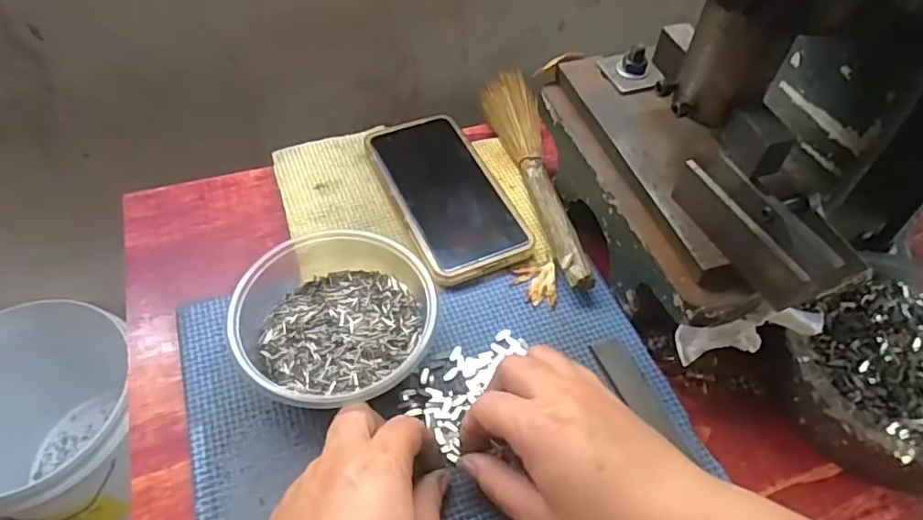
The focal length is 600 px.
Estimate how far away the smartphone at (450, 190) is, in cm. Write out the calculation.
Edges: (411, 121), (490, 273)
Real span parallel to the image plane ≈ 12.7 cm
Span in pixels = √((490 - 411)² + (273 - 121)²) = 171 px
Distance from the camera = focal length · real span / span in pixels = 600 · 12.7 / 171 = 44.6 cm
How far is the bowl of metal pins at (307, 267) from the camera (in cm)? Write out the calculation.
Edges: (226, 318), (437, 318)
Real span parallel to the image plane ≈ 12.5 cm
Span in pixels = 437 - 226 = 211 px
Distance from the camera = focal length · real span / span in pixels = 600 · 12.5 / 211 = 35.5 cm
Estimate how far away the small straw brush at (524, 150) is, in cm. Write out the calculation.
Edges: (501, 72), (573, 288)
Real span parallel to the image plane ≈ 17.5 cm
Span in pixels = √((573 - 501)² + (288 - 72)²) = 228 px
Distance from the camera = focal length · real span / span in pixels = 600 · 17.5 / 228 = 46.1 cm
